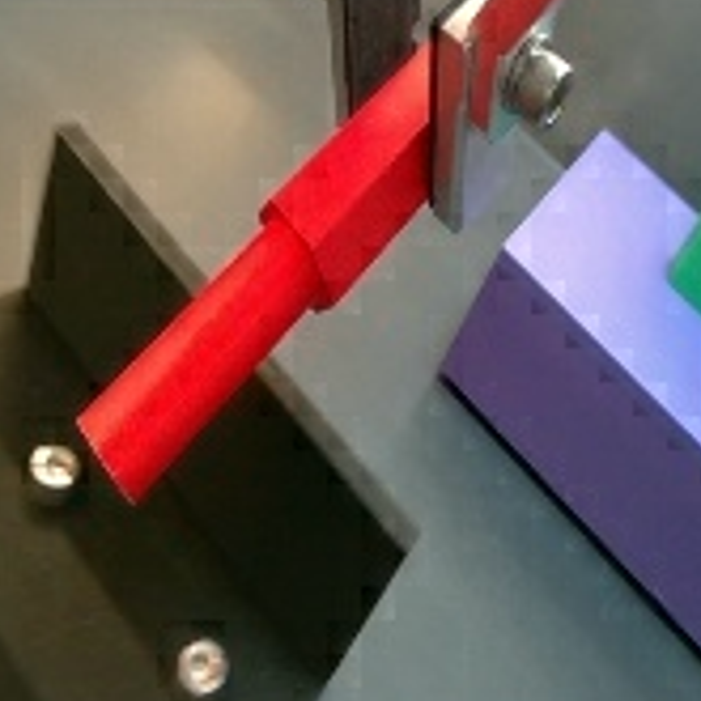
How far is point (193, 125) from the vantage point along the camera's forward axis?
0.982 ft

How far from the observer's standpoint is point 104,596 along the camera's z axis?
156mm

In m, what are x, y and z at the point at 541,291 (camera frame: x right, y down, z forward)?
(0.071, -0.017, 0.244)

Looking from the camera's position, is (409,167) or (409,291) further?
(409,291)

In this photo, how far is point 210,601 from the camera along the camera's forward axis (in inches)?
6.59

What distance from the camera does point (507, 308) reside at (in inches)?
9.93

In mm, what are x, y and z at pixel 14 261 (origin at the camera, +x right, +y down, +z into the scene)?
(-103, -21, 208)

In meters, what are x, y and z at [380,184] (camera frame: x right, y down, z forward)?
(0.006, -0.024, 0.128)

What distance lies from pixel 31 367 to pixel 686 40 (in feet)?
1.557

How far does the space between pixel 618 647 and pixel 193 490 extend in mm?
157

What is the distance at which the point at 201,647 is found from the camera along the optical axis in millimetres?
153

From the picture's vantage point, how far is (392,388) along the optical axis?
0.260m

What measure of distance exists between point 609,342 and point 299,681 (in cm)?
14.6

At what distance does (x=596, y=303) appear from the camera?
256mm

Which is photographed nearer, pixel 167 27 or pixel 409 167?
pixel 409 167

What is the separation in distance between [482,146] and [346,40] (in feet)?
0.112

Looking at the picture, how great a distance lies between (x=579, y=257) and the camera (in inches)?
10.88

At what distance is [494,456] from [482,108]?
16.5 centimetres

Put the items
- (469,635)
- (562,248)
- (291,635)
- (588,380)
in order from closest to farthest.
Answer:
(291,635) < (469,635) < (588,380) < (562,248)

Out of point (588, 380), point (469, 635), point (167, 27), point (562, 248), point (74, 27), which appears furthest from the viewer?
point (167, 27)

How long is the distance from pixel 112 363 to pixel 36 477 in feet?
0.104

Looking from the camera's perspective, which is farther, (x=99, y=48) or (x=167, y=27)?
(x=167, y=27)

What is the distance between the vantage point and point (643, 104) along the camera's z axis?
48.7 cm
